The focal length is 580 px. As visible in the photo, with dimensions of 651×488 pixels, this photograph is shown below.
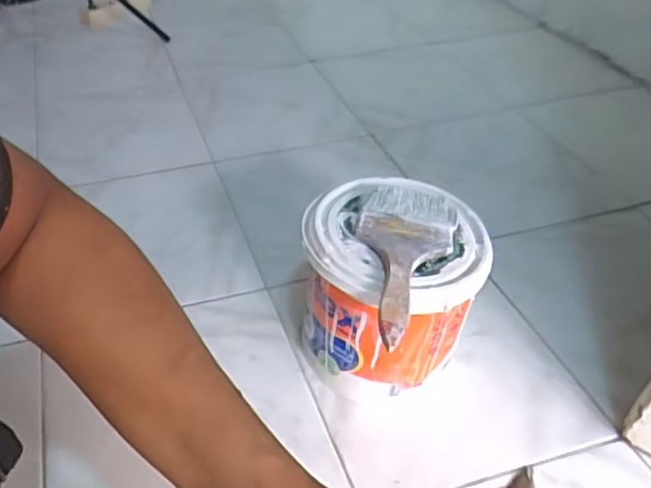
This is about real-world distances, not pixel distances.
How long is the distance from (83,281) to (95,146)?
0.803 m

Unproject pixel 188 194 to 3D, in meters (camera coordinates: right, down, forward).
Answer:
(-0.233, -0.085, 0.956)

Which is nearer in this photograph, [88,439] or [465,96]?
[88,439]

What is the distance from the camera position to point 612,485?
2.290 feet

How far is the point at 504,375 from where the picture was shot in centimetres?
77.7

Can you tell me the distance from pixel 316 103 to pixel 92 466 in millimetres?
809

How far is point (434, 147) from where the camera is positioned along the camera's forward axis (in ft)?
3.811

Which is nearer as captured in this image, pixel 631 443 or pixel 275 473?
pixel 275 473

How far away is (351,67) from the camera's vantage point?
134.0cm

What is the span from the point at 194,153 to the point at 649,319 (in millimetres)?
740

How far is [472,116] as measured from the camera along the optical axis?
49.84 inches

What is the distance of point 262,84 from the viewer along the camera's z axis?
4.032 feet

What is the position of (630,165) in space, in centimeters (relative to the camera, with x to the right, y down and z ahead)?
(55.5, -15.5, 119.0)

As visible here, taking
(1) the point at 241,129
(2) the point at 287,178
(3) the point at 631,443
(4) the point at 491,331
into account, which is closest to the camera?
(3) the point at 631,443

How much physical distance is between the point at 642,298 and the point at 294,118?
25.12 inches

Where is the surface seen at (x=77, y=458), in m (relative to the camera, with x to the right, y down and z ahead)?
(-0.276, 0.237, 0.634)

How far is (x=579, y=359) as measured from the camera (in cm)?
81.3

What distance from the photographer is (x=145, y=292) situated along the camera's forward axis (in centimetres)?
35.6

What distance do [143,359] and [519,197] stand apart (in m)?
0.858

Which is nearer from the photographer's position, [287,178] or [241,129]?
[287,178]

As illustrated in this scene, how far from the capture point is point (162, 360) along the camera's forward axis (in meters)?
0.339

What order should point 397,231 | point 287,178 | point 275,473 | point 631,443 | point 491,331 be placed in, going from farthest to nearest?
1. point 287,178
2. point 491,331
3. point 631,443
4. point 397,231
5. point 275,473

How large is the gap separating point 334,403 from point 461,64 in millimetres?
1029
